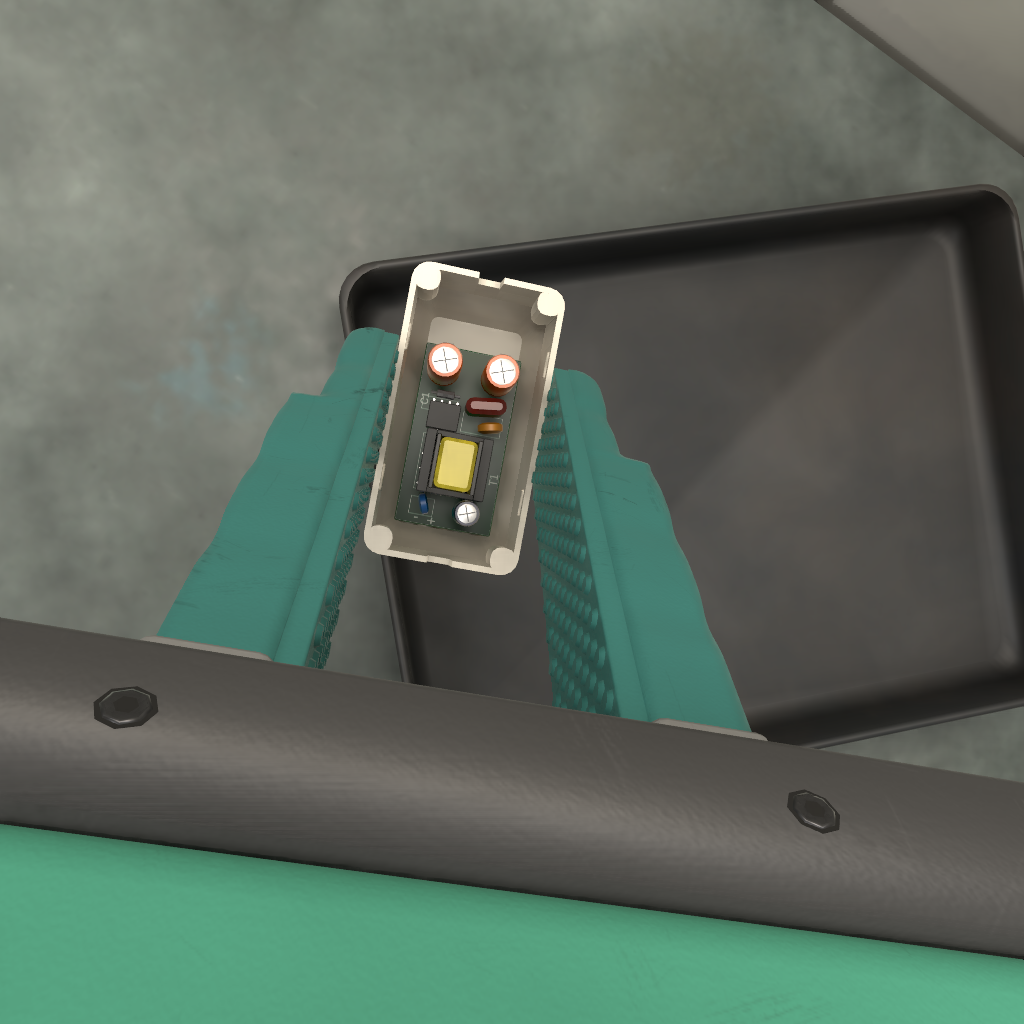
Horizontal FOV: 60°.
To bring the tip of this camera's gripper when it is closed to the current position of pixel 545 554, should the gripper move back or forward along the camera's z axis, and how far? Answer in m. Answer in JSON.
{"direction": "back", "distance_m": 0.043}

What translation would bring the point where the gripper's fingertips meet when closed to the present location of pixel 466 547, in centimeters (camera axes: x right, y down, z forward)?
(-0.1, 3.5, 0.7)

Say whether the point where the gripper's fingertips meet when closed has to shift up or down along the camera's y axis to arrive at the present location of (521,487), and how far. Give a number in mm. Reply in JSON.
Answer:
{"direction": "down", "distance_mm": 21}

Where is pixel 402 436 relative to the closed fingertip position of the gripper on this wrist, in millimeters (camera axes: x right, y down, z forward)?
(-16, 8, 6)

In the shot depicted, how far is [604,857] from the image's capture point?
6.7cm

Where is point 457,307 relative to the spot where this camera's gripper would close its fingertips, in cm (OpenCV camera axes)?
(-0.3, -2.3, 0.7)

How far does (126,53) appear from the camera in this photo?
27.8 cm

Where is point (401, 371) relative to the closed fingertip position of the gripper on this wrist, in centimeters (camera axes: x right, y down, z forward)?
(-1.5, -0.5, -0.7)

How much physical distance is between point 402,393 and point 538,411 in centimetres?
3.4

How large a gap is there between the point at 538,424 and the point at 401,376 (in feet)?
0.11

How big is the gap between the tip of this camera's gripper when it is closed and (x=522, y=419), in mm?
16

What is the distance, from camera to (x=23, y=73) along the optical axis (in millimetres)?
274

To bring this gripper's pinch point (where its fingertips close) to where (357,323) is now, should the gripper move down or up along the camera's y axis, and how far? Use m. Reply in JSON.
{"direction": "up", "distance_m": 0.034}

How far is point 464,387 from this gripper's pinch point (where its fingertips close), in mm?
8

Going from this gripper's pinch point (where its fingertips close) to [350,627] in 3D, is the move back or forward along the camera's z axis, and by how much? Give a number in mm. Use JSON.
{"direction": "forward", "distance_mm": 83}

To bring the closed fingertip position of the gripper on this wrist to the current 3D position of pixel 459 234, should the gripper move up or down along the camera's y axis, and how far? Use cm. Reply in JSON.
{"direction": "up", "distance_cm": 6.5}

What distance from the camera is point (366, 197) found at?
288mm

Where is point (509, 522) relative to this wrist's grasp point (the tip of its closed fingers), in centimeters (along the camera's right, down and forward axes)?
(1.0, 2.9, 0.6)

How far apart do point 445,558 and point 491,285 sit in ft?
0.21

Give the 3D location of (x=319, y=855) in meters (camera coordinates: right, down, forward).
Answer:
(-0.014, 0.025, 0.063)
